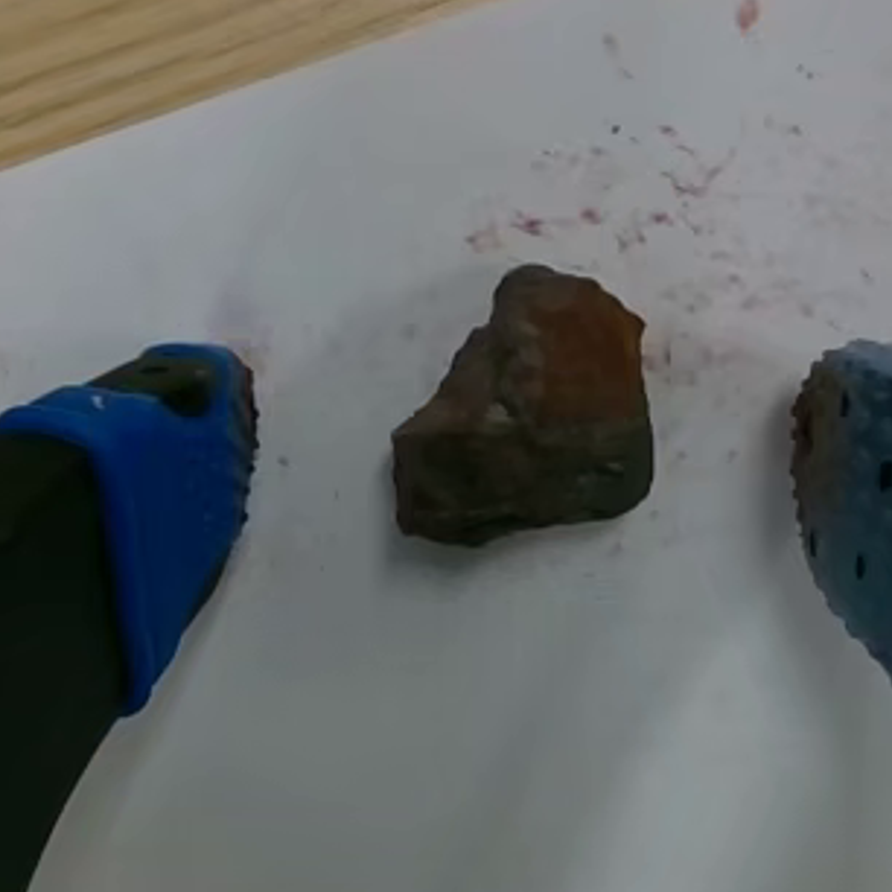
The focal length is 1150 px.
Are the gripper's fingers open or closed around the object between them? Open, not touching it
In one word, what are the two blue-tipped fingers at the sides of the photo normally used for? Gripping
So how far away from us is the dark reddish-brown rock near <523, 441> in this picture? 0.11m
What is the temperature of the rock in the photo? Cannot be determined from the photo
What's the dark reddish-brown rock near <523, 441>'s width? 0.02m
